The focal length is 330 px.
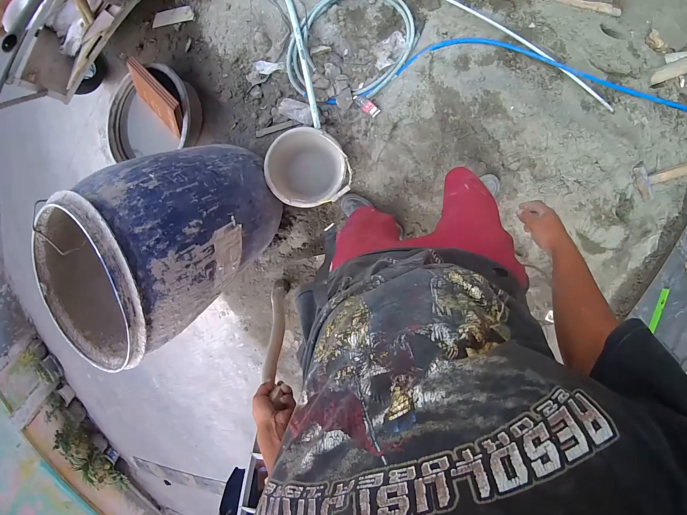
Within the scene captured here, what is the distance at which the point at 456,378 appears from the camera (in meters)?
0.213

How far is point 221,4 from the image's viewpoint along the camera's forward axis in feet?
3.010

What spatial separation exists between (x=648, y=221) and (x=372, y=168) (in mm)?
1331

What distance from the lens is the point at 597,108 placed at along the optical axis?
2.971 feet

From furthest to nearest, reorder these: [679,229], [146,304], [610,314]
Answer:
[679,229], [146,304], [610,314]

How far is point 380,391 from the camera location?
24.4 cm

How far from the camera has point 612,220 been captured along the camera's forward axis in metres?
0.950

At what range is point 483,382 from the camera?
20.2 centimetres

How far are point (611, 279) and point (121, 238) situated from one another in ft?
5.682

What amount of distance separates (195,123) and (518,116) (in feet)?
4.199

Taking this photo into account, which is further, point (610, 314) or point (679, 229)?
point (679, 229)

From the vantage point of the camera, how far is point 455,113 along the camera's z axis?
1.059 metres

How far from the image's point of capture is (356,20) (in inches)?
38.45

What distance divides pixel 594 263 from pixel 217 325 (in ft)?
6.365

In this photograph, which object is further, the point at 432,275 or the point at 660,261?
the point at 660,261

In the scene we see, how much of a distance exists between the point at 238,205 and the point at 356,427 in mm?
783

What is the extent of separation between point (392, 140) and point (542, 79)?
0.649 m

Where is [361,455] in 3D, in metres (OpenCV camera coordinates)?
(0.009, 0.131, 0.190)

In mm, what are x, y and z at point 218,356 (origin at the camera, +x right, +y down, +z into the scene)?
(-776, 598, 1861)

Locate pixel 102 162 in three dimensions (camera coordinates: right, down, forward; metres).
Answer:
(-1.370, -0.525, 1.427)

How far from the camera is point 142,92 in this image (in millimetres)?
1073

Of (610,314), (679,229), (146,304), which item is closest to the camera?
(610,314)
